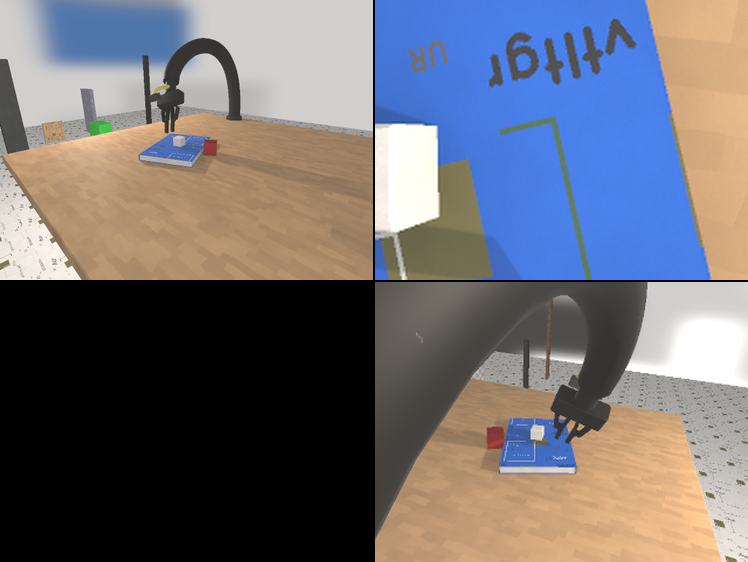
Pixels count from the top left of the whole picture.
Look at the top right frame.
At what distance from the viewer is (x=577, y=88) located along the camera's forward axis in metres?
0.147

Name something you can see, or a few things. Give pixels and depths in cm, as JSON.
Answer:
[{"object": "book", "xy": [537, 149], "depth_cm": 14.9}]

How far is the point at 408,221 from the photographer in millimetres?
134

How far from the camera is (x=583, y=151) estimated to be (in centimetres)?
14.7

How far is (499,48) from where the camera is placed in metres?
0.151

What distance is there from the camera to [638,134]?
5.66 inches

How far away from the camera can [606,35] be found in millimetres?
145
